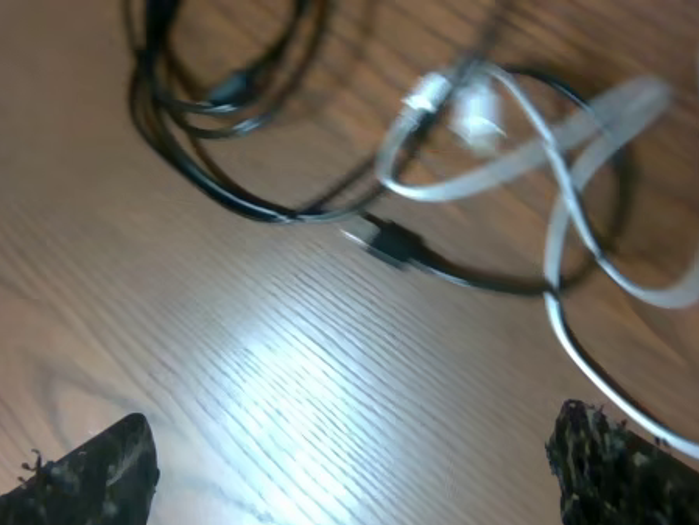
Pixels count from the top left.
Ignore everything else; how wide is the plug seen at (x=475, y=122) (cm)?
2.1 cm
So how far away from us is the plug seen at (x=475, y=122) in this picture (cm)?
22.1 cm
